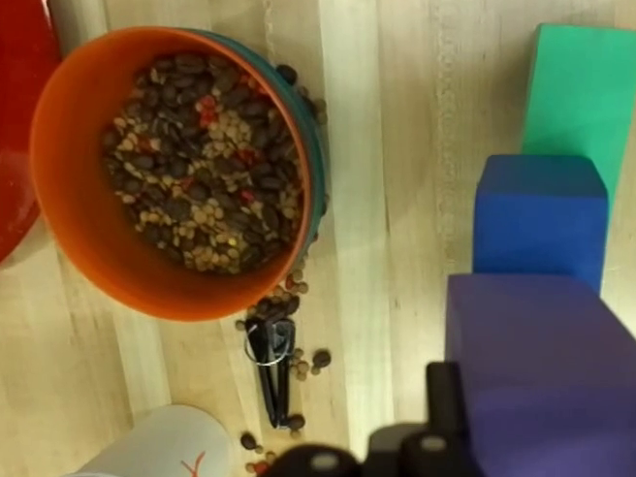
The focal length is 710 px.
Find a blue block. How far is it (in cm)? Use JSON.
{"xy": [539, 217], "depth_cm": 19.4}
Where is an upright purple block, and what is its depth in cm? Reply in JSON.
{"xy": [569, 440], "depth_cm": 13.1}
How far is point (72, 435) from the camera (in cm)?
43.9
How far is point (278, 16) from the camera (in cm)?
32.7
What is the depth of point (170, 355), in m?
0.406
